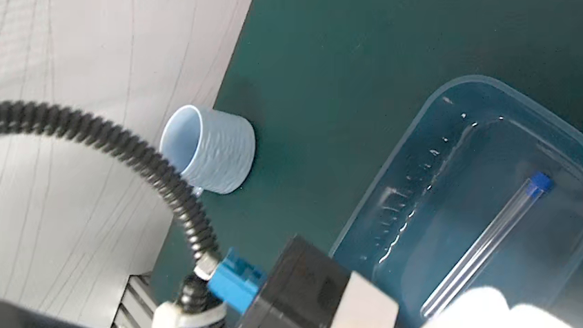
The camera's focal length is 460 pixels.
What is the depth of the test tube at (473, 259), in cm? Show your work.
True span ≈ 15.8 cm
Opposite edges: (425, 317), (546, 174)
Apparent span = sqrt((546 - 425)^2 + (317 - 174)^2) = 187 px
Depth = focal length * true span / apparent span = 460 * 15.8 / 187 = 38.9 cm
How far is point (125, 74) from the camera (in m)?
0.649
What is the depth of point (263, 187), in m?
0.599
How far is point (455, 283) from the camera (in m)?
0.409
